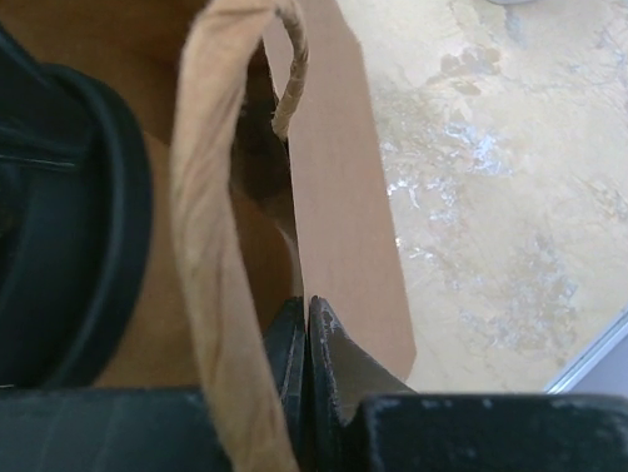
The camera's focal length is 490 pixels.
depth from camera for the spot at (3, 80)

About 8.4cm.

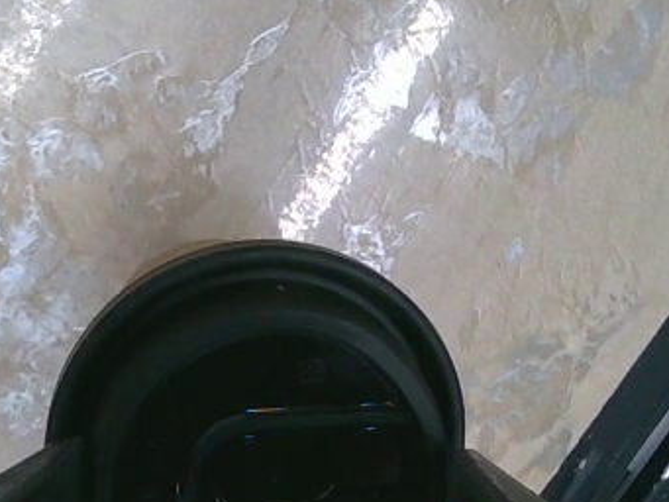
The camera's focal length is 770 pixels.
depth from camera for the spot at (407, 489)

About 15.0cm.

